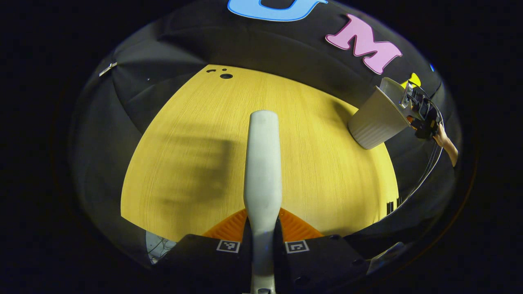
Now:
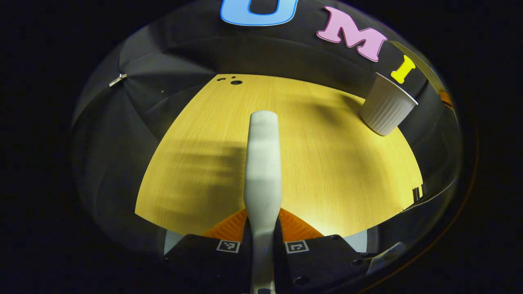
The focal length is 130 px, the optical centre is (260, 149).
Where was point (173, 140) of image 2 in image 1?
[156, 134]
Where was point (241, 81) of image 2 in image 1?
[231, 75]
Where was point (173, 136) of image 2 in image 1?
[157, 129]
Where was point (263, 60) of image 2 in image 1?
[260, 54]
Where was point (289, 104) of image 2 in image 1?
[279, 104]
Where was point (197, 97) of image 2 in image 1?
[185, 87]
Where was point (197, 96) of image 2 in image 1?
[185, 86]
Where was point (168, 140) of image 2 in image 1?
[151, 133]
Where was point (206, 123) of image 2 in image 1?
[191, 118]
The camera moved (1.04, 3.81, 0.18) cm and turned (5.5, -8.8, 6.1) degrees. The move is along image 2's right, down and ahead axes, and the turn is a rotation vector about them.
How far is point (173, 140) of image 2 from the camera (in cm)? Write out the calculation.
In image 1: (156, 134)
Lens distortion: too large to triangulate
Estimated depth ~ 29.8 cm
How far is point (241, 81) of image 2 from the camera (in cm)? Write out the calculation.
In image 1: (231, 75)
Lens distortion: too large to triangulate
Estimated depth ~ 53.8 cm
